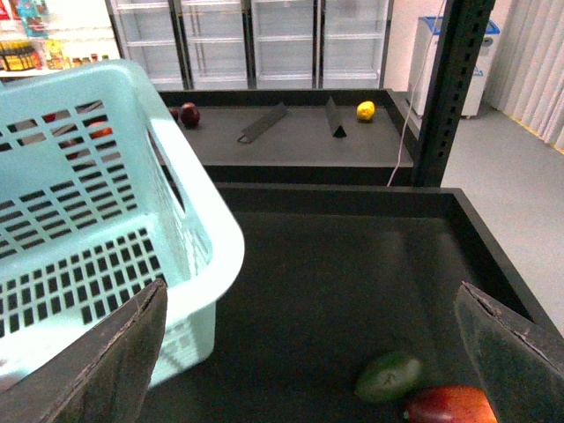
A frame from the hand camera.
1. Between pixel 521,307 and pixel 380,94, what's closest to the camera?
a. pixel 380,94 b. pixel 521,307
b
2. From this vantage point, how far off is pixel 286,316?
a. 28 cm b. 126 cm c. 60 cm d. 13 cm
c
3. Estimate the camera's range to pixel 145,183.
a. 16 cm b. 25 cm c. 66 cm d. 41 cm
d
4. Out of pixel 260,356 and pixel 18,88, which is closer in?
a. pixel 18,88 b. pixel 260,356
a
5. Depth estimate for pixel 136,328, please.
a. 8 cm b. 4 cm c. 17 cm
a
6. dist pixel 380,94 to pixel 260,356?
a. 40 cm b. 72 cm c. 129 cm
c
